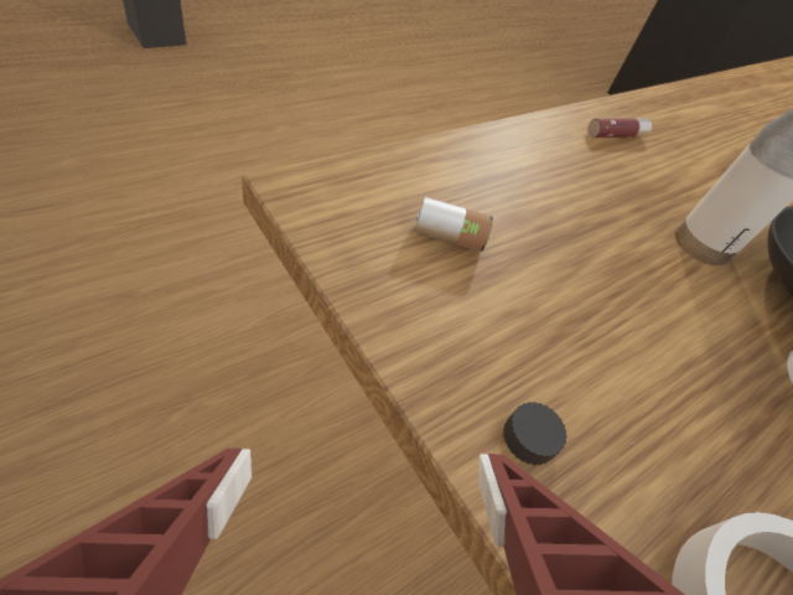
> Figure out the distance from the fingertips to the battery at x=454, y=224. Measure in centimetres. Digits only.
22.0
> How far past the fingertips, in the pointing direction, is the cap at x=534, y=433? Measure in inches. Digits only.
4.2
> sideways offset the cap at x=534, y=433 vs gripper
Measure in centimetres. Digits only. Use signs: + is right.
8.0
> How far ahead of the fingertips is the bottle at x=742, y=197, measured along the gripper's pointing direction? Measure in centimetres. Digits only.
23.2
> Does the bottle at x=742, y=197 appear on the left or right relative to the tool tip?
right
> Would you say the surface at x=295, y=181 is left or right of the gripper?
left
